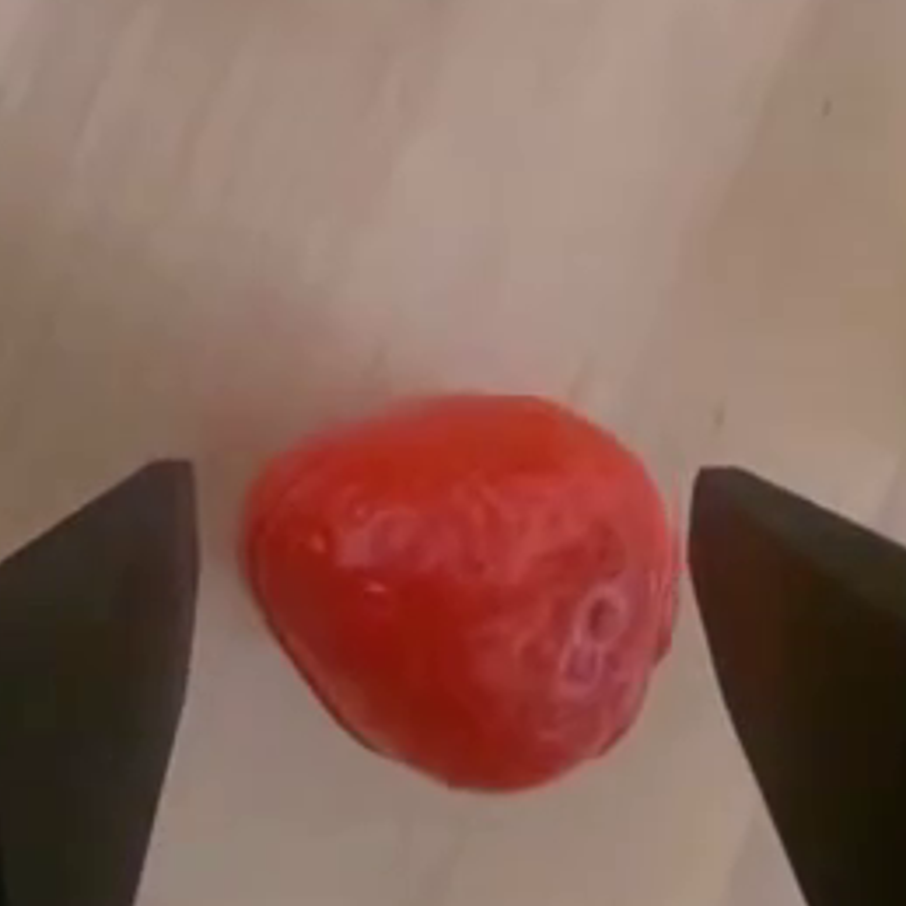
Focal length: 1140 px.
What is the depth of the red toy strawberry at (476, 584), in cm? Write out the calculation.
Physical span: about 4.1 cm
Edge pixels: (389, 410), (569, 770)
Apparent span = sqrt((569 - 389)^2 + (770 - 410)^2) = 402 px
Distance = focal length * physical span / apparent span = 1140 * 4.1 / 402 = 11.6 cm
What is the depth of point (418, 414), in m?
0.12
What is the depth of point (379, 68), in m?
0.14
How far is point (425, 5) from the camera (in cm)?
14.2
